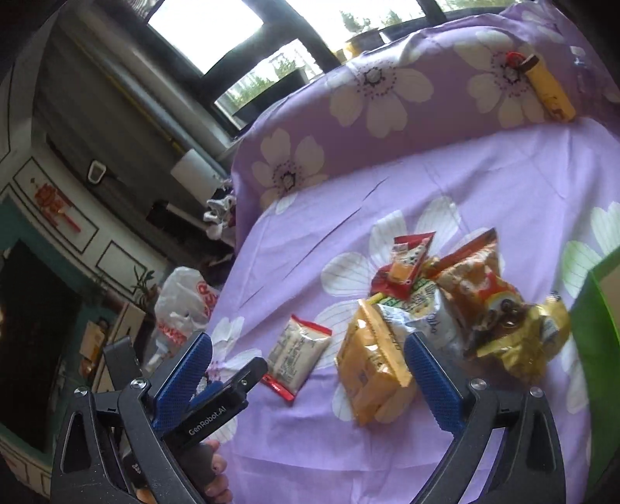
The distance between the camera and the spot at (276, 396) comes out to 0.25 m.
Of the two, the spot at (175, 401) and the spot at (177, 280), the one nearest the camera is the spot at (175, 401).
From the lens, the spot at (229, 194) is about 0.69 m away.
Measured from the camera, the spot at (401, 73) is 0.32 m away.
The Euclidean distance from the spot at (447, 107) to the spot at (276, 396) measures 0.54 m.
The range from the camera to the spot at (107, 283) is 1.55 m.
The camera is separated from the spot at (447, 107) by 0.32 m.
